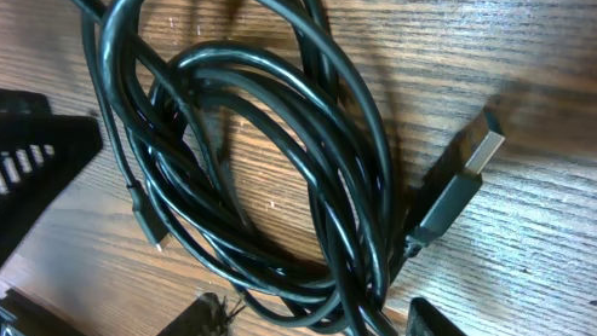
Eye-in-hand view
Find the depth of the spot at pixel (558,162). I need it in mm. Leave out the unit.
95
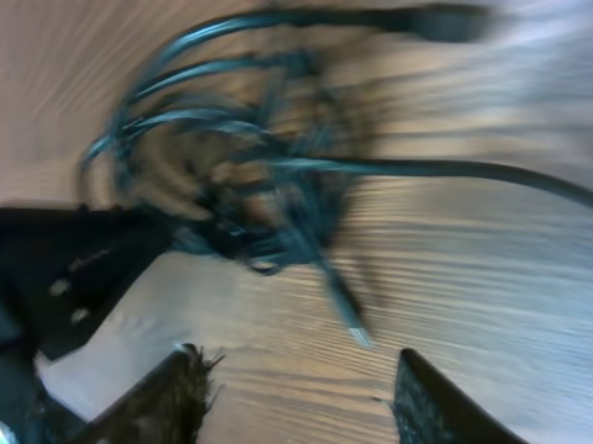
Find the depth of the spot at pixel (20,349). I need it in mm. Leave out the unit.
172
